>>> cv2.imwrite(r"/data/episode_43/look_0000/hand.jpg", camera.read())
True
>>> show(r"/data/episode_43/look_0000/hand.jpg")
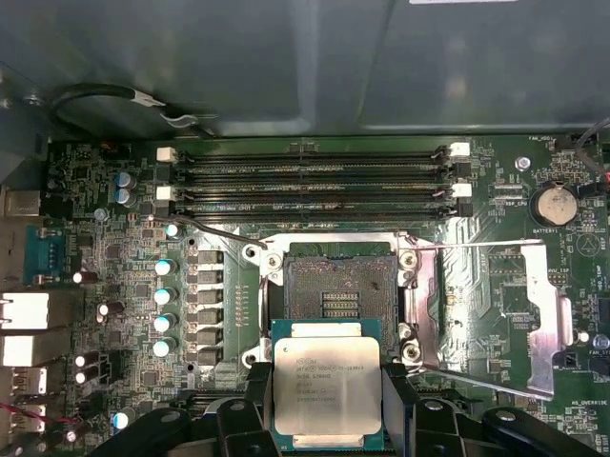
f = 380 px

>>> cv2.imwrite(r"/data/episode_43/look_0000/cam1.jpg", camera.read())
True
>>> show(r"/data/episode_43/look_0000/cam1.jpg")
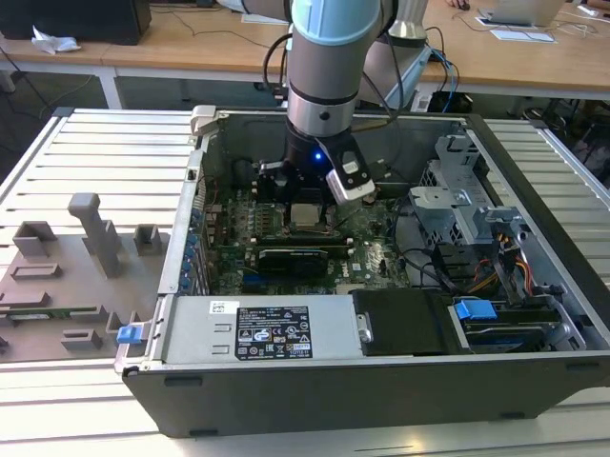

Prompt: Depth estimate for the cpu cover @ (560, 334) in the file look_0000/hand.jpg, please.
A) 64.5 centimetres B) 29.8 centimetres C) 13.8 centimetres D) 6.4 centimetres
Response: C) 13.8 centimetres

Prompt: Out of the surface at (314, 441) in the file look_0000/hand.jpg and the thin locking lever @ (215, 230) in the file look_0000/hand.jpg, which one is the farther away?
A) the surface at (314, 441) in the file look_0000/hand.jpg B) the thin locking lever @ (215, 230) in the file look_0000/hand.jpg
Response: B) the thin locking lever @ (215, 230) in the file look_0000/hand.jpg

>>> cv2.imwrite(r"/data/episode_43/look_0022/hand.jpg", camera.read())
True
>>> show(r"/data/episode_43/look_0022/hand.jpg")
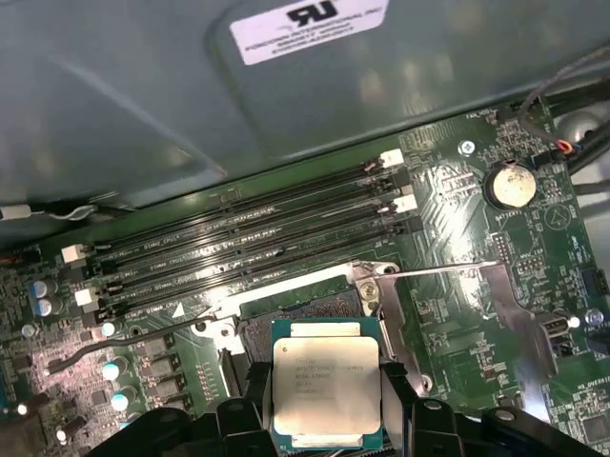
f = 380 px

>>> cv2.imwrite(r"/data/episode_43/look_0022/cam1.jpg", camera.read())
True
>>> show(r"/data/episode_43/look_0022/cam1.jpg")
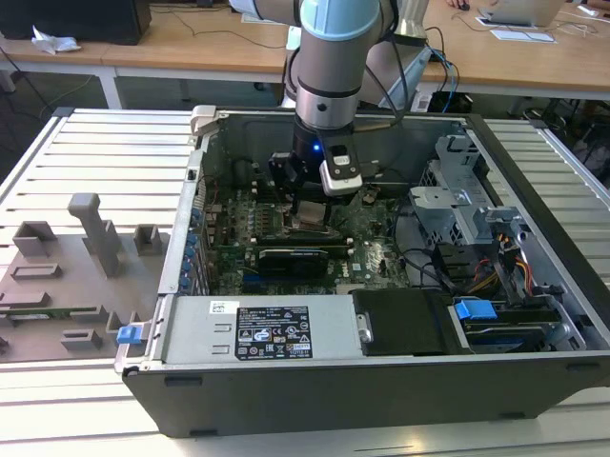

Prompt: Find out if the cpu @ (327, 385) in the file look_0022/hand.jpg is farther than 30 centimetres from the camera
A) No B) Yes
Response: A) No

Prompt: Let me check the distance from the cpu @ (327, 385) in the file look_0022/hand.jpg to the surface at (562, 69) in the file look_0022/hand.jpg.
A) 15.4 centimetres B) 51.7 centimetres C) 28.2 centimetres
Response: A) 15.4 centimetres

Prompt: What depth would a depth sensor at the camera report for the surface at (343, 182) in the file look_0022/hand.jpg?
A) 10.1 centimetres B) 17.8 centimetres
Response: B) 17.8 centimetres

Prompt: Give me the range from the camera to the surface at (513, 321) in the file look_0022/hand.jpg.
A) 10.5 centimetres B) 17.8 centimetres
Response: B) 17.8 centimetres

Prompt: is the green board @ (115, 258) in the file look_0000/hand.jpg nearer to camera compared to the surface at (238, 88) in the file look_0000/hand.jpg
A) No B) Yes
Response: A) No

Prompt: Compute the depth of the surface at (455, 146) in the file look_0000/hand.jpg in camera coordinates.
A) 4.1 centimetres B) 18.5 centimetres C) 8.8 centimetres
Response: B) 18.5 centimetres

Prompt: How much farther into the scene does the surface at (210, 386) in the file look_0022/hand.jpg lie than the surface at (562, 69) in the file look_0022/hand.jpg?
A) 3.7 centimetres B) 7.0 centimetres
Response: A) 3.7 centimetres

